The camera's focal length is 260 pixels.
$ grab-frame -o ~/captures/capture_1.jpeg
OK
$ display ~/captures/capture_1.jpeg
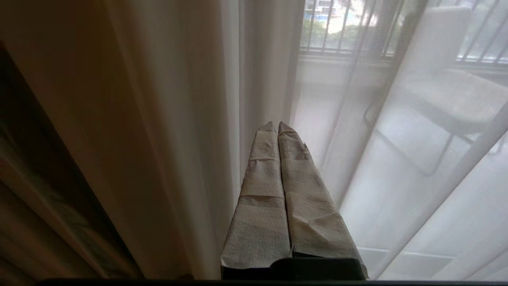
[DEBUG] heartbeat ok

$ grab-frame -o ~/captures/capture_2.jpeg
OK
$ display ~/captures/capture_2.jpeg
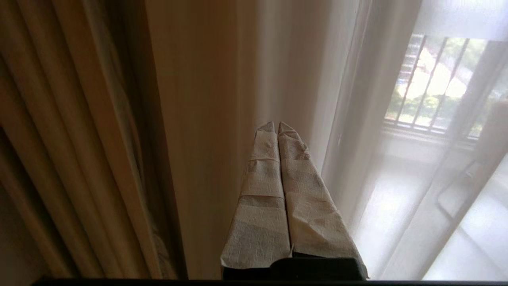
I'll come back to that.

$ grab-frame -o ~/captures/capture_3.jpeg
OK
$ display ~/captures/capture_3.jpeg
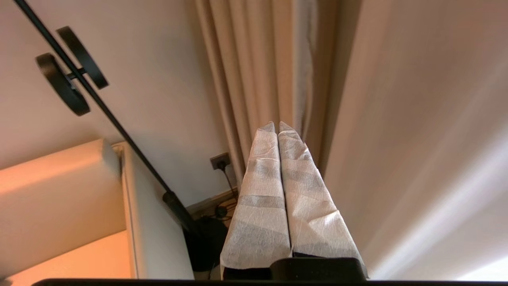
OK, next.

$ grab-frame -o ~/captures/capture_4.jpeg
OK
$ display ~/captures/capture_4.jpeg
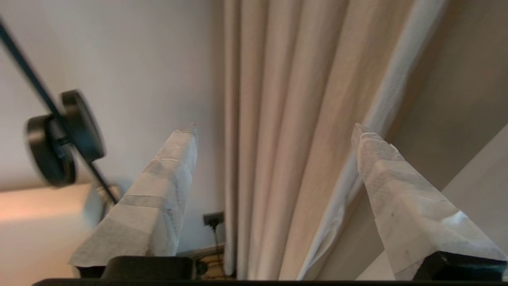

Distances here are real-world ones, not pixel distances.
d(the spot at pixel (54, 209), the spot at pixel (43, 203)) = 0.039 m
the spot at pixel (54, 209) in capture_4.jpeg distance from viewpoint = 0.670 m
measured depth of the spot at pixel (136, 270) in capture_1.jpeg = 0.842 m
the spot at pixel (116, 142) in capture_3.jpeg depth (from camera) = 0.907 m
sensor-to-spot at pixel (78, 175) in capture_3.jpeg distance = 0.774 m
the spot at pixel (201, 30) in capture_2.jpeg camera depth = 0.437 m
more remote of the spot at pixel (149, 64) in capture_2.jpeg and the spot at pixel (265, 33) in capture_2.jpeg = the spot at pixel (149, 64) in capture_2.jpeg
